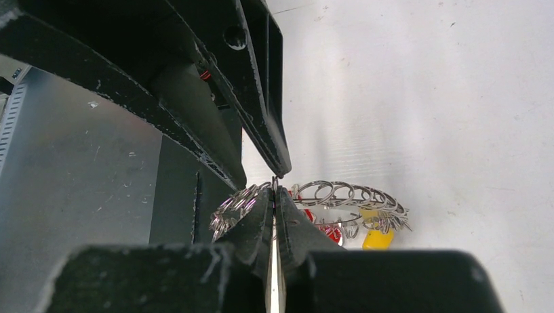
less depth (the spot at pixel (467, 232) vs the spot at pixel (297, 150)):
the spot at pixel (467, 232)
the yellow tag near (378, 238) z distance from camera:
11.4 inches
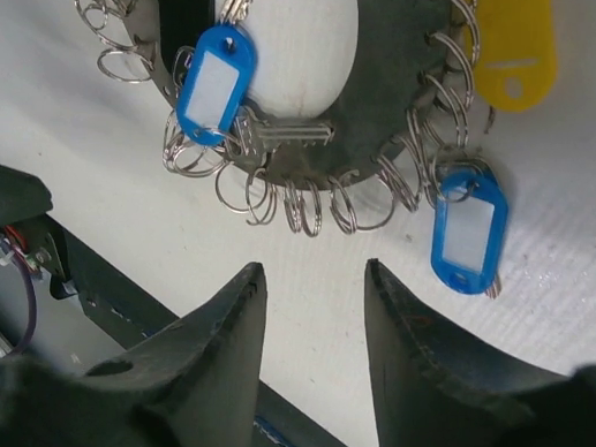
less depth (the spot at pixel (570, 219) vs the spot at pixel (453, 351)):
the spot at pixel (453, 351)
the spot at pixel (387, 179) z distance from camera:
6.6 inches
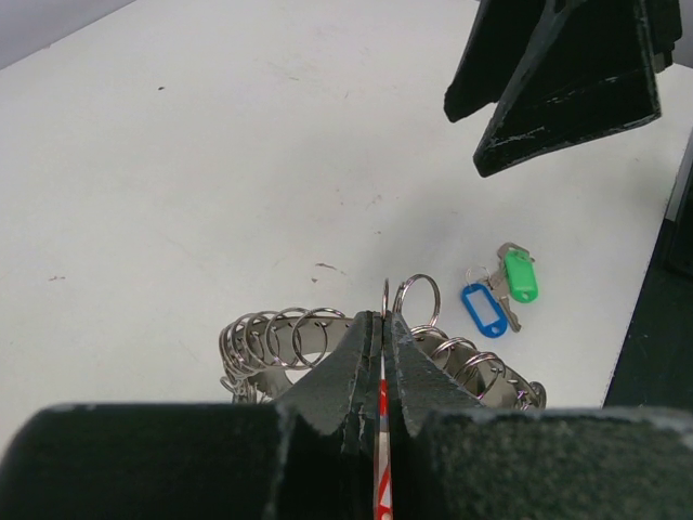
less depth (the white bench near (140, 163) vs the keys near (501, 295)):
the keys
the spot at pixel (582, 320) z distance from camera:
14.0 inches
